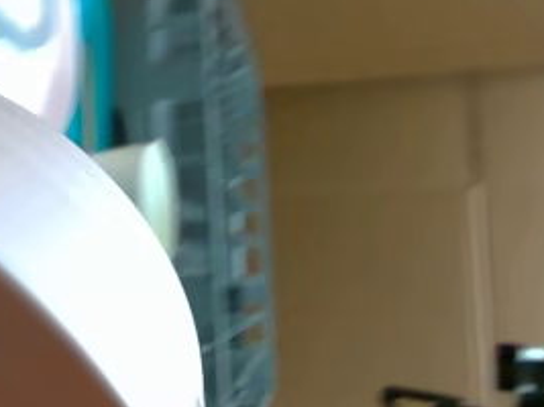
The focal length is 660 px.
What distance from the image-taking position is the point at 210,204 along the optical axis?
55.6 centimetres

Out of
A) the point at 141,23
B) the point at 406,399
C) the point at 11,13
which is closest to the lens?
the point at 11,13

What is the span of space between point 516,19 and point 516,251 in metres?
0.404

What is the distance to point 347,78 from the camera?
1.207m

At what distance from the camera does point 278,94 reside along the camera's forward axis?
1210 millimetres

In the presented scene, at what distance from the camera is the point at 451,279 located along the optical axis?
1.182 meters

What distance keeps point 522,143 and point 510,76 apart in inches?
4.76

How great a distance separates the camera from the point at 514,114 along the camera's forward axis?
120.7 centimetres

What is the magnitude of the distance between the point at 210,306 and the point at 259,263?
53.8 cm

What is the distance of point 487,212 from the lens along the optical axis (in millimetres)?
1192

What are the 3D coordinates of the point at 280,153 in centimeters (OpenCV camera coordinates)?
(1.1, -9.0, 120.2)

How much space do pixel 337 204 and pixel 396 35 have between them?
31.7 cm

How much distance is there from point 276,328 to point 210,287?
2.131 feet

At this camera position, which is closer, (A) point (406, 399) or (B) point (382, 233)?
(A) point (406, 399)

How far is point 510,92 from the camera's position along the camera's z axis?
121.0cm

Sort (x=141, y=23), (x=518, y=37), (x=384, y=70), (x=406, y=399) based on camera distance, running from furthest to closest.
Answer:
(x=384, y=70) > (x=518, y=37) > (x=406, y=399) > (x=141, y=23)

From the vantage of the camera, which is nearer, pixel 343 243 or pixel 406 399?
pixel 406 399

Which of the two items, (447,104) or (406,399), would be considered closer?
(406,399)

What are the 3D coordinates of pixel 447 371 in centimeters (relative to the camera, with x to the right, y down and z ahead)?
(29.7, 28.9, 117.2)

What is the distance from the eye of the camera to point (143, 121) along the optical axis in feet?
1.847

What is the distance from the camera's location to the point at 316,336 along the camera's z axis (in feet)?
3.854

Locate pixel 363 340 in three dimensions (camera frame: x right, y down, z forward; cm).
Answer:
(15.6, 23.9, 117.4)

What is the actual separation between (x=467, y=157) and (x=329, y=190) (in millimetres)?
247
